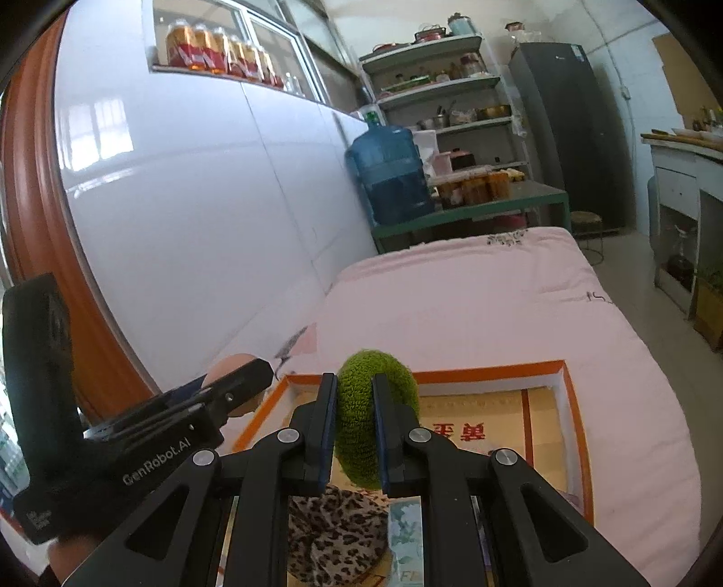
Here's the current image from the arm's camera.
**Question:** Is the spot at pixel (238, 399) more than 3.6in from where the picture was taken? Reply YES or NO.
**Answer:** YES.

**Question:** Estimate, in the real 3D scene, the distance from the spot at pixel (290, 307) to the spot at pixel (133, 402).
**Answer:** 35.2cm.

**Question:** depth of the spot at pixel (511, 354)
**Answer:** 26.2cm.

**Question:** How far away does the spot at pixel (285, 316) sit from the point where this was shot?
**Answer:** 52.1cm.

